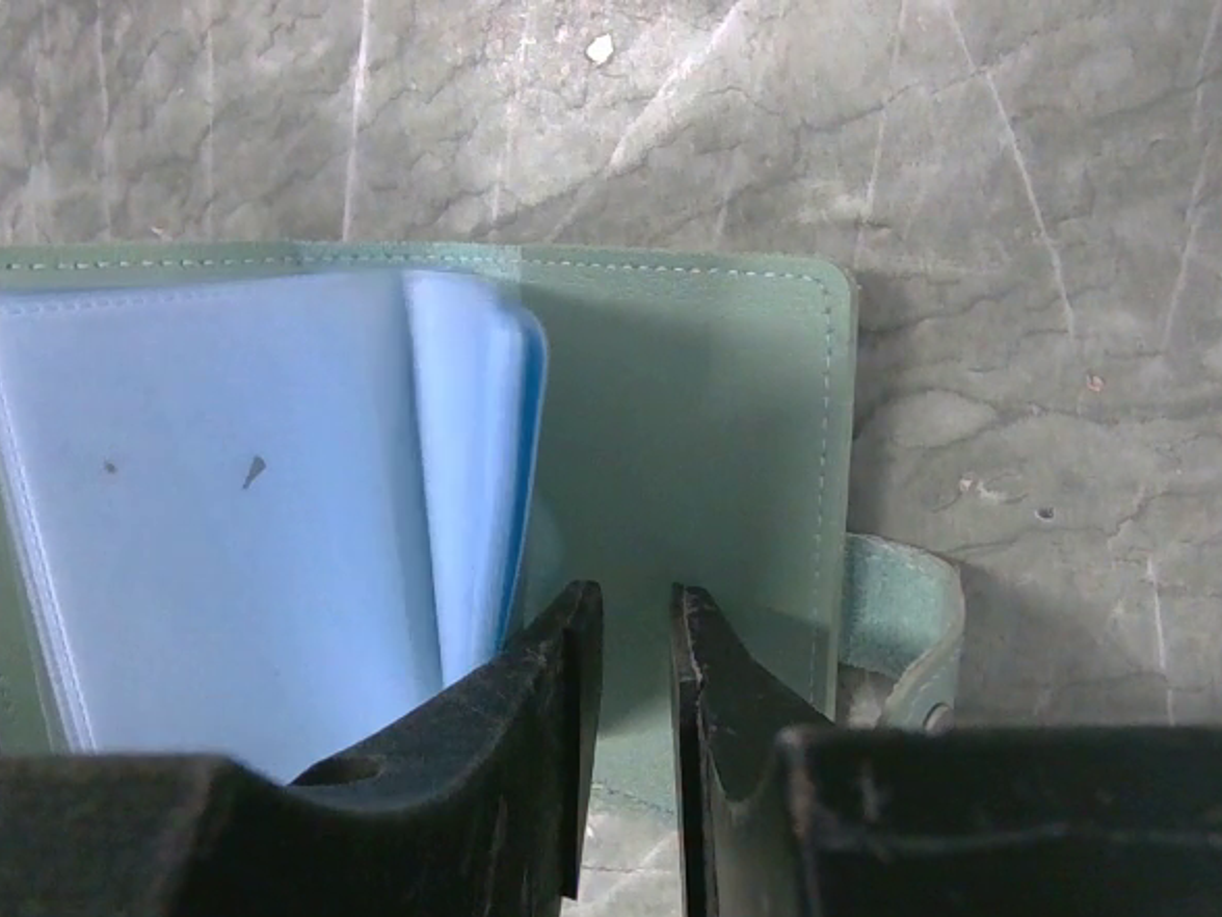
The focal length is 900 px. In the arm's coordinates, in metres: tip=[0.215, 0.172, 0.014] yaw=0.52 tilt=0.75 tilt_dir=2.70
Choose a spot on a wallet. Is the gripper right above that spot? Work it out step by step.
Wallet: pixel (695, 435)
Where the gripper would land: (650, 597)
Gap right in the picture ≈ 0.008 m
Gap up in the picture ≈ 0.028 m
Picture right, in the arm's axes = (cos(yaw), sin(yaw)) = (cos(0.52), sin(0.52)) = (0.868, 0.497)
Picture up, in the arm's axes = (-sin(yaw), cos(yaw)) = (-0.497, 0.868)
Move = gap right × picture right + gap up × picture up = 0.008 × (0.868, 0.497) + 0.028 × (-0.497, 0.868) = (-0.007, 0.028) m
New position = tip + move = (0.215, 0.172) + (-0.007, 0.028) = (0.208, 0.200) m
Length of the move = √((-0.007)² + 0.028²) = 0.029 m
Lined up (within 0.02 m)? 0.029 ≥ 0.02, so no
